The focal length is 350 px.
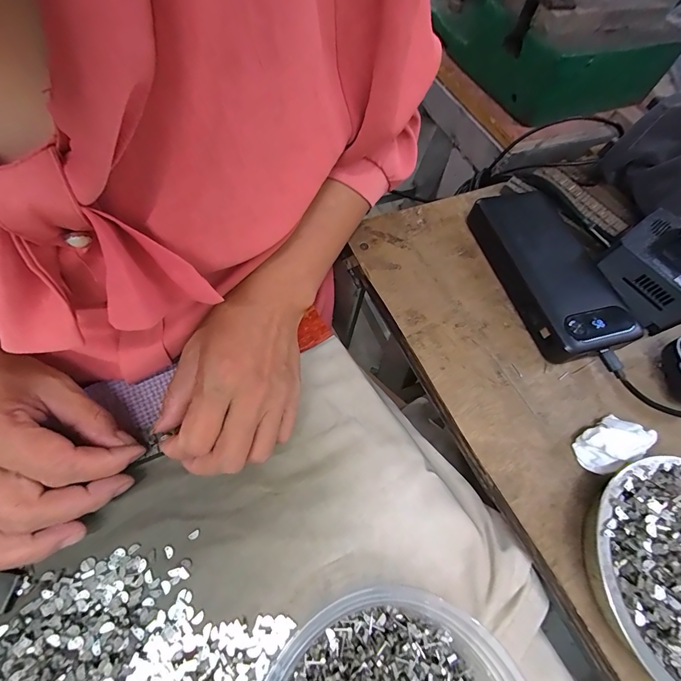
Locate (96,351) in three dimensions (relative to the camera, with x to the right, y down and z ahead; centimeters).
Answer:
(-16.3, 0.8, 23.1)

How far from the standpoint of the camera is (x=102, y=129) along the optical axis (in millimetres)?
122

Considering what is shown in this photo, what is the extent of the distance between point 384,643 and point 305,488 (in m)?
0.089

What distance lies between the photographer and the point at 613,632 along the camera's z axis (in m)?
0.187

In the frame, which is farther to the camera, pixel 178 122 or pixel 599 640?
pixel 599 640

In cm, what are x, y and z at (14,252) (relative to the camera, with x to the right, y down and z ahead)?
(-14.2, -3.9, 15.1)

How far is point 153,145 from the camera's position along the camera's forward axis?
0.144 m

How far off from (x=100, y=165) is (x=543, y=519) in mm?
289

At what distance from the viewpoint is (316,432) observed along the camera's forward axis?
245mm

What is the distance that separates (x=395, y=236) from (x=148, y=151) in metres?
0.205

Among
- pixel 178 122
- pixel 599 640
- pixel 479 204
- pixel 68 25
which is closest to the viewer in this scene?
pixel 68 25

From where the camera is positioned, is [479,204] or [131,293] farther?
[479,204]

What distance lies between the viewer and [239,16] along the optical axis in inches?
5.25

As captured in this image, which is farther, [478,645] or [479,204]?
[479,204]

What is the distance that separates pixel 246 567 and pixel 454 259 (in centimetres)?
27.4

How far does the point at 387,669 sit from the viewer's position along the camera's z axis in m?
0.168

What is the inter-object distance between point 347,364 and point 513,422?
126 millimetres

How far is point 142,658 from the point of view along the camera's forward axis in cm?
18.0

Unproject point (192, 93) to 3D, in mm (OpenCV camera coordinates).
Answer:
(-58, -97, 136)

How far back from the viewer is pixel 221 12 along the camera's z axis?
12.9 centimetres

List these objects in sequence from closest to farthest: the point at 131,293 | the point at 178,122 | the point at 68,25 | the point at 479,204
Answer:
1. the point at 68,25
2. the point at 178,122
3. the point at 131,293
4. the point at 479,204

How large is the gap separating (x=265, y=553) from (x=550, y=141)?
56.4 cm

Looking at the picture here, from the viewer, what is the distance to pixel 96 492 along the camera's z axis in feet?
0.613
